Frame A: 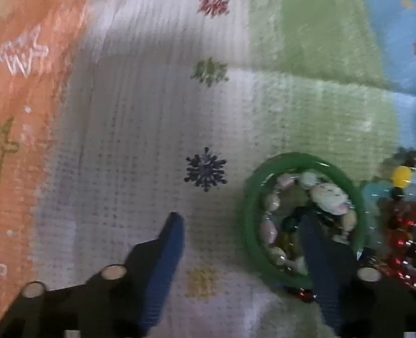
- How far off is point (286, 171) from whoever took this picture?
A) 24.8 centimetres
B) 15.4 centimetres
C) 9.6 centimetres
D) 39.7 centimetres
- B)
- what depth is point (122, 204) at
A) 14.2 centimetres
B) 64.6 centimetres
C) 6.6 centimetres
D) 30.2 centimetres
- A)
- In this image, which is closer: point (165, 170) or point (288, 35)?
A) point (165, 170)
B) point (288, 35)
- A)
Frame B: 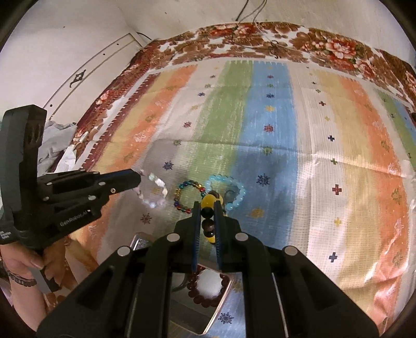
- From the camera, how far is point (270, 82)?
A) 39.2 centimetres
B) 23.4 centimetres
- A)
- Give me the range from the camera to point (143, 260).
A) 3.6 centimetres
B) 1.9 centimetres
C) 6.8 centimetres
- C)
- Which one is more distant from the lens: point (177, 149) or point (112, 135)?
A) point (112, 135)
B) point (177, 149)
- A)
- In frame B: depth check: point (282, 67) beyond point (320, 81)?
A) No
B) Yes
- B)
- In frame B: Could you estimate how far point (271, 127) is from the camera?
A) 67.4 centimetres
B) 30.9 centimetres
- B)
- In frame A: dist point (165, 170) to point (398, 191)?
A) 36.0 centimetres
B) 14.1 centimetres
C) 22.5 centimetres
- B)
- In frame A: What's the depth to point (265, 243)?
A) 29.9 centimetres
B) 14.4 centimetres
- B)
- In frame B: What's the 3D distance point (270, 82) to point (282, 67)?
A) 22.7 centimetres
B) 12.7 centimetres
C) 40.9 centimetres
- B)
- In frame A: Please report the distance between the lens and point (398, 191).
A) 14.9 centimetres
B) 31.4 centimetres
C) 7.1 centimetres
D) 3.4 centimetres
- A)
